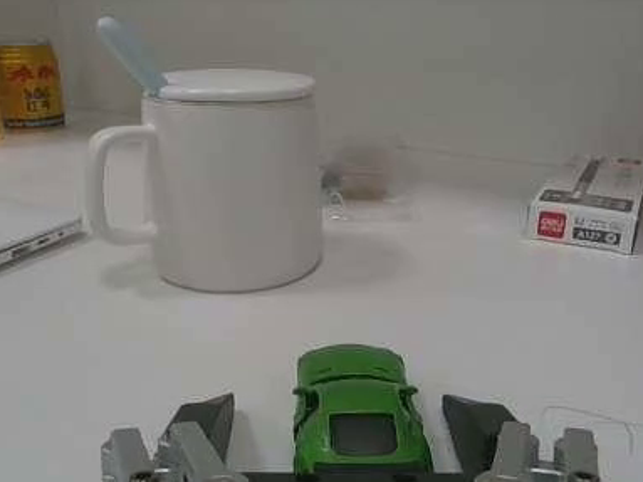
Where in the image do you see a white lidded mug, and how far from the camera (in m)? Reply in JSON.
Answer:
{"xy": [227, 175], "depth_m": 0.298}

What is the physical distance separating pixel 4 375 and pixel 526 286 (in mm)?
238

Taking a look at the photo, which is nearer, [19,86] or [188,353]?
[188,353]

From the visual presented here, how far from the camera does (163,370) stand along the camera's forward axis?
9.89 inches

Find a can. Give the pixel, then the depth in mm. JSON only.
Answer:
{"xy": [29, 84], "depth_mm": 658}

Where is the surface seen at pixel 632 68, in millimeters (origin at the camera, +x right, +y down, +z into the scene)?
(230, -128, 494)

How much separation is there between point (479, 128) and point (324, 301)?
0.32 metres

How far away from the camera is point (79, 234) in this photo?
39.0 centimetres

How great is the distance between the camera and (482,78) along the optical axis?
0.55 meters

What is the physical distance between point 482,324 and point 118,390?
154 mm

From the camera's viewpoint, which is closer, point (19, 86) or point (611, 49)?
point (611, 49)

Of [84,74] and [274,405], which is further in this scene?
[84,74]

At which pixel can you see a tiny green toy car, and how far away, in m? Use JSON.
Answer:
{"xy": [360, 405], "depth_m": 0.189}

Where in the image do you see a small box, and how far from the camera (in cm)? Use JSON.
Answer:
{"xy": [588, 202], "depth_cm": 37.7}

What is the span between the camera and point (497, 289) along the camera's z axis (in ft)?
1.05

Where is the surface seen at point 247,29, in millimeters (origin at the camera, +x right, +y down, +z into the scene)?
(-74, -211, 664)

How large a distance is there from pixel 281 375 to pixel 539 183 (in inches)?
12.57

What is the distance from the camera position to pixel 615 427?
8.61 inches

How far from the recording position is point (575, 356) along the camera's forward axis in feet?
0.86

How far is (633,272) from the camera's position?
1.114ft

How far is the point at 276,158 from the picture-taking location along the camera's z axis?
303 millimetres
